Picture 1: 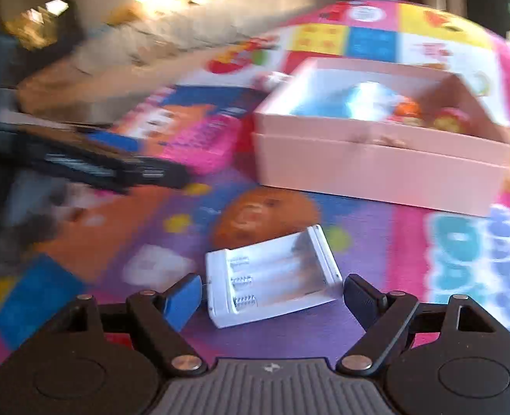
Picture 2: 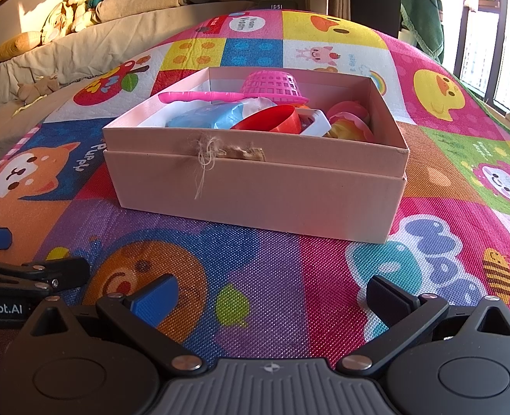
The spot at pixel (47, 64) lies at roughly 43.0 inches from the camera.
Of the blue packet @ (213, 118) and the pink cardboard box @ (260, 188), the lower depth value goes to the pink cardboard box.
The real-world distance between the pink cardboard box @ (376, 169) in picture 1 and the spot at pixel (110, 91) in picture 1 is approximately 49.6 inches.
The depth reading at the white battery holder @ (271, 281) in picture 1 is 5.6 inches.
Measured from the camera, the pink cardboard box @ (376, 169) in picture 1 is 7.5 inches away.
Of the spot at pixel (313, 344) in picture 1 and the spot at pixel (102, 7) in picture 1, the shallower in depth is the spot at pixel (313, 344) in picture 1.
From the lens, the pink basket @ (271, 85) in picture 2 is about 10.1 inches away.
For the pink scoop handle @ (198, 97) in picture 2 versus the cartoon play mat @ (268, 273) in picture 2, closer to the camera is the cartoon play mat.
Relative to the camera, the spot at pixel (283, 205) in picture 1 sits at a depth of 8.9 inches.
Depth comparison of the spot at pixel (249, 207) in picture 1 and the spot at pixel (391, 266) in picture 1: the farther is the spot at pixel (249, 207) in picture 1.
